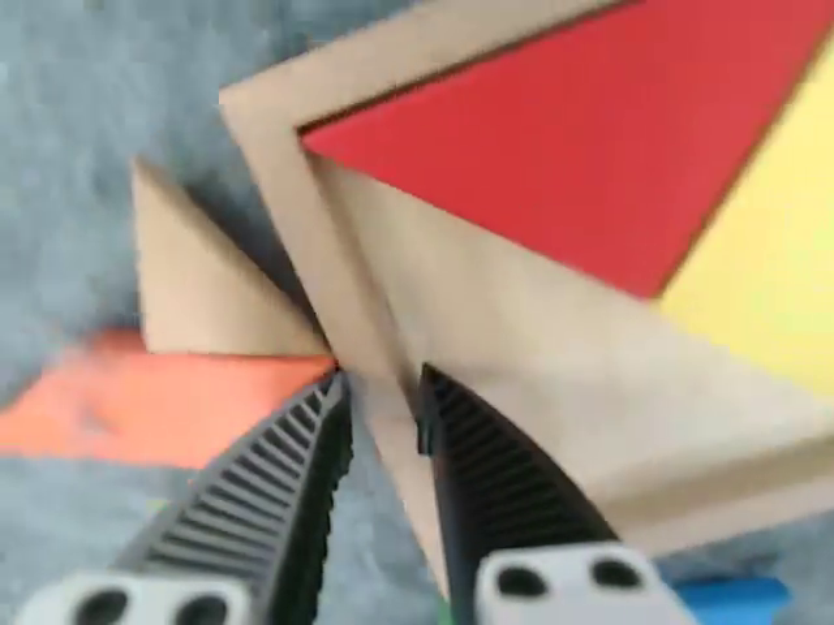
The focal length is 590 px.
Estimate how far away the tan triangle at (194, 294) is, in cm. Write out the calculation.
Real size ≈ 2.4 cm
Opposite edges: (145, 343), (240, 250)
Apparent size = √((240 - 145)² + (343 - 250)²) = 133 px
Depth = focal length × real size / apparent size = 590 × 2.4 / 133 = 10.6 cm
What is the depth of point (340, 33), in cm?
10.2
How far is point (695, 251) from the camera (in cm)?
10.9
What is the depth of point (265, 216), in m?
0.113
